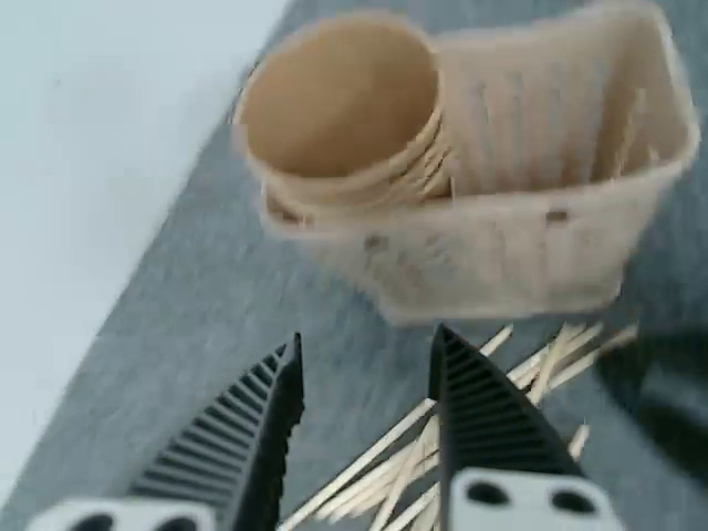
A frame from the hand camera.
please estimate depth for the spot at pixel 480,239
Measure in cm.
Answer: 19.9 centimetres.
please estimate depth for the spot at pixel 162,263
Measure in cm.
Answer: 41.9 centimetres.
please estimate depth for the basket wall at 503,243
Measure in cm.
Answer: 20.2 centimetres.
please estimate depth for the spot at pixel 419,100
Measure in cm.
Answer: 19.6 centimetres.
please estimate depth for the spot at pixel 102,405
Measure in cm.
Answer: 39.0 centimetres.
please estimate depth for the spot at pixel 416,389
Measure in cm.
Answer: 31.0 centimetres.
